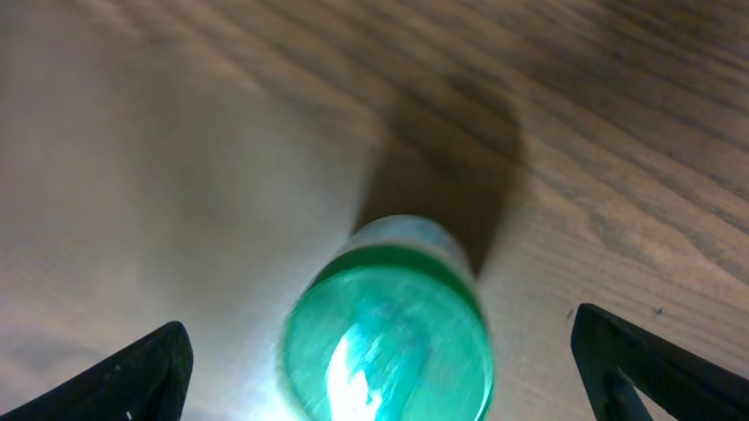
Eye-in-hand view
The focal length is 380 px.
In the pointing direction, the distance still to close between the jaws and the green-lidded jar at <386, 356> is 0.012 m.
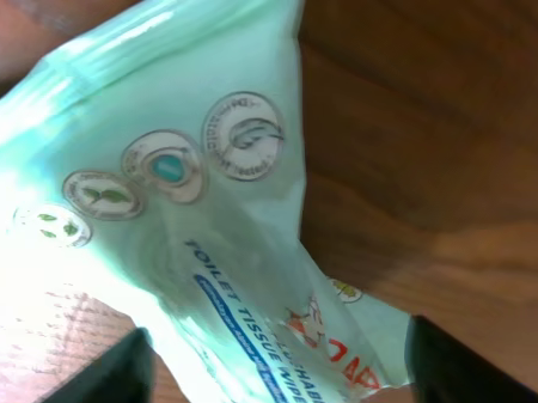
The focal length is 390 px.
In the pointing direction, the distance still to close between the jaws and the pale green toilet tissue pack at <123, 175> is 0.014 m.
